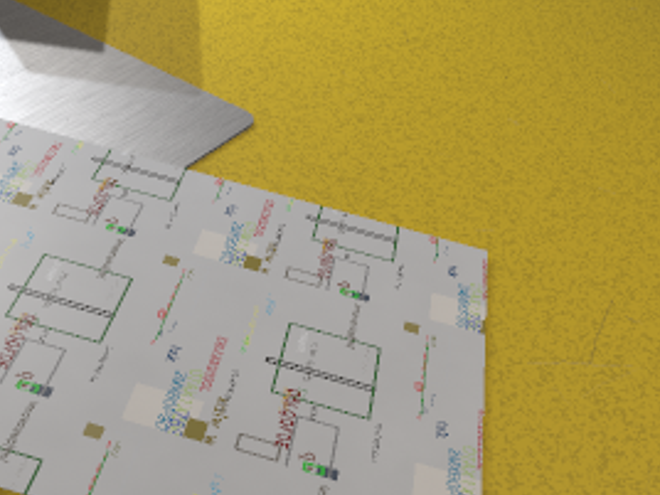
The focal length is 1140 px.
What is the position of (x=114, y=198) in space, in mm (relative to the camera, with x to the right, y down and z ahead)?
(-96, -22, 505)

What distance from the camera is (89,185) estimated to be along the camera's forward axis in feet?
1.668

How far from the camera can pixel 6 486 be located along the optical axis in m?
0.365

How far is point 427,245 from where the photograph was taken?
0.533 metres

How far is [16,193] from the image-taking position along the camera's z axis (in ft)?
1.611

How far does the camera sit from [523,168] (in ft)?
2.029

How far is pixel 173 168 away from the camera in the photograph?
0.536 m

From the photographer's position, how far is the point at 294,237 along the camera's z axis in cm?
51.3

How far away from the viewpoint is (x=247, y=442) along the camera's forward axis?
15.98 inches

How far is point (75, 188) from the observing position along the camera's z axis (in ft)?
1.654
